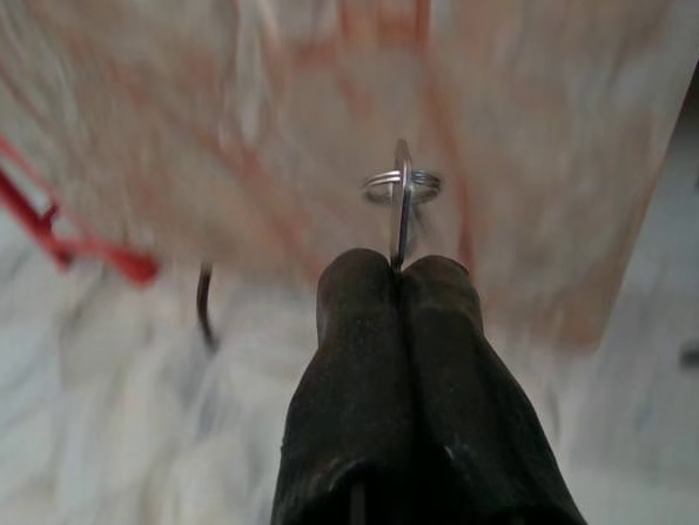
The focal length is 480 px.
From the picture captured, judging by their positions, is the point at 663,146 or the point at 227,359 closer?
the point at 663,146

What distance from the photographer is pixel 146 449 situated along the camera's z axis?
863mm

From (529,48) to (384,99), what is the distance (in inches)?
4.72

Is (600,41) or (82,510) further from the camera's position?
(82,510)

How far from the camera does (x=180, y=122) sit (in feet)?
1.717

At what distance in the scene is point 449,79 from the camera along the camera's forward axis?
355 millimetres

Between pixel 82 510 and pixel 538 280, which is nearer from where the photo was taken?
pixel 538 280

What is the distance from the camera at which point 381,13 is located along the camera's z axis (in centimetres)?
33.7

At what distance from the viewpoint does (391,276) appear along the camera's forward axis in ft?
0.300

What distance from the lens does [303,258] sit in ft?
2.074

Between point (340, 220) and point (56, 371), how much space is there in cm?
82.8

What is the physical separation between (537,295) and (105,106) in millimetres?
537

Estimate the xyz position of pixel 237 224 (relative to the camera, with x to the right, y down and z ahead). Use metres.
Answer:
(-0.148, -0.050, 0.636)

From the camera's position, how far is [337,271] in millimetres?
90

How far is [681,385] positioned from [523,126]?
0.681 metres

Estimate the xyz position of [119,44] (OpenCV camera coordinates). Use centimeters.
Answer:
(-22.8, -21.6, 47.0)

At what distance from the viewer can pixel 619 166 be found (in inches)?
13.90

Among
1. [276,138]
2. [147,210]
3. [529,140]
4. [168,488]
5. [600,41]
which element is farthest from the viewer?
[168,488]

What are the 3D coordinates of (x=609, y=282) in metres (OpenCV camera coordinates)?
(0.248, 0.019, 0.446)

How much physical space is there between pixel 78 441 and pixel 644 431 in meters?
1.006

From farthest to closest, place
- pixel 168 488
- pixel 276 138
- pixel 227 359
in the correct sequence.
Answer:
pixel 227 359, pixel 168 488, pixel 276 138

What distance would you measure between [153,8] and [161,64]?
2.25 inches

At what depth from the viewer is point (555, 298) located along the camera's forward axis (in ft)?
1.616
